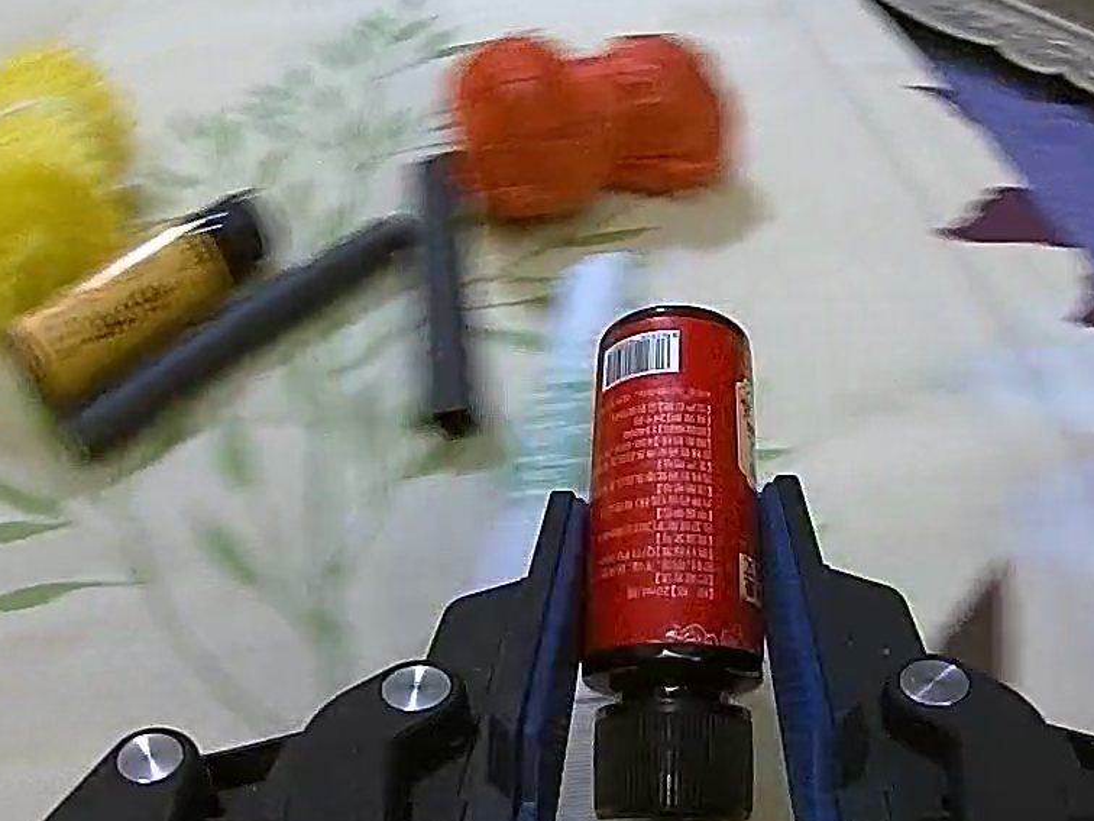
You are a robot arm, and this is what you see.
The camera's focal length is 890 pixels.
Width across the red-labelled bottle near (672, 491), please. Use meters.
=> ~0.021 m
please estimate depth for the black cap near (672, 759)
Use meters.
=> ~0.092 m
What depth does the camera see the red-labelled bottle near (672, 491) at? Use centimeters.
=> ~10.8 cm
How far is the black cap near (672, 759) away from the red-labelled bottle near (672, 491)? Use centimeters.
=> ~3.3 cm
